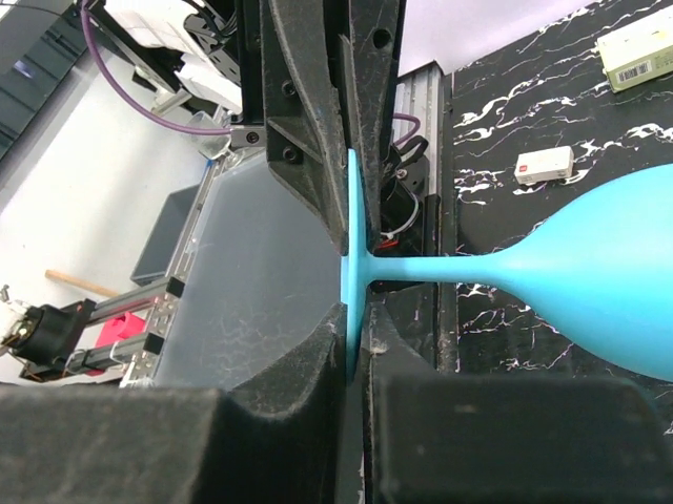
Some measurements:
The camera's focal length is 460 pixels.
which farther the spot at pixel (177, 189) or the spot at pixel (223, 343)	spot at pixel (177, 189)
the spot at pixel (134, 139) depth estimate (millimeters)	2567
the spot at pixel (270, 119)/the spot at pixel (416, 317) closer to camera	spot at pixel (270, 119)
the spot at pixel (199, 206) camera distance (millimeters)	990
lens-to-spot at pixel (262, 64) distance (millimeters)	194
